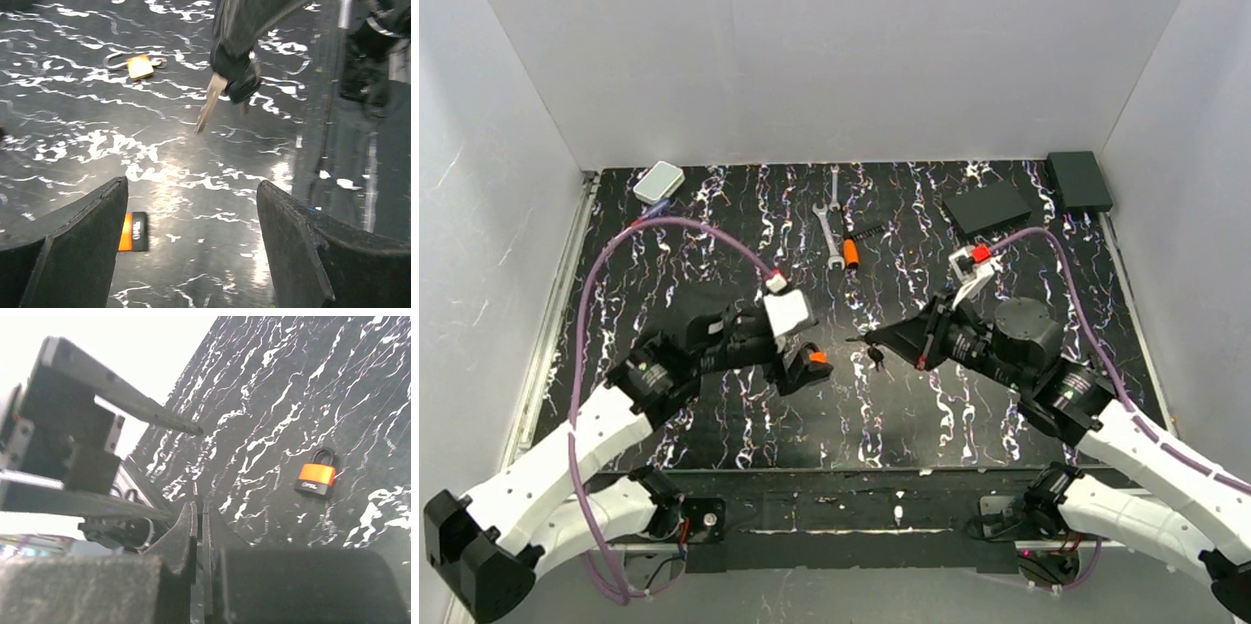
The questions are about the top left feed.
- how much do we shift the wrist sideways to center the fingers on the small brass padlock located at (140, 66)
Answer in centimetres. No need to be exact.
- Roughly 8 centimetres left for the small brass padlock located at (140, 66).
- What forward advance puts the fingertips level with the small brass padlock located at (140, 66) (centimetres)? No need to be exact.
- 29 centimetres or so.
